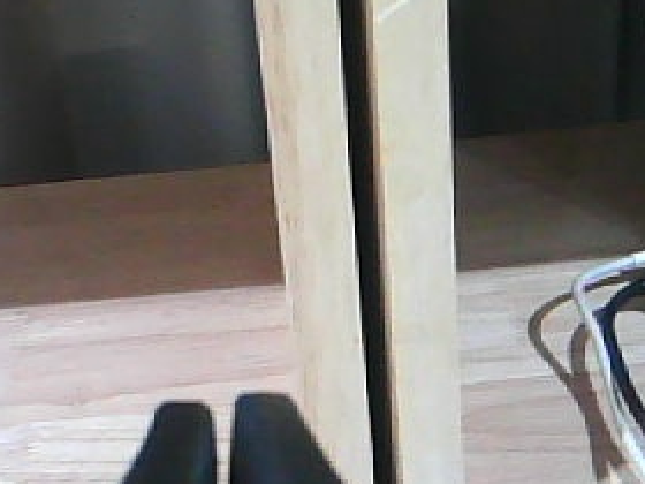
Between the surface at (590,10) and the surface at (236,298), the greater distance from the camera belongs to the surface at (590,10).
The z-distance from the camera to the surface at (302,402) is twenty-nine centimetres.
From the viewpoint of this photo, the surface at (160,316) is forty-six centimetres away.
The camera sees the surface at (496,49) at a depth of sixty-four centimetres.
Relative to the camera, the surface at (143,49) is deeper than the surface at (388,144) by thirty-nine centimetres.
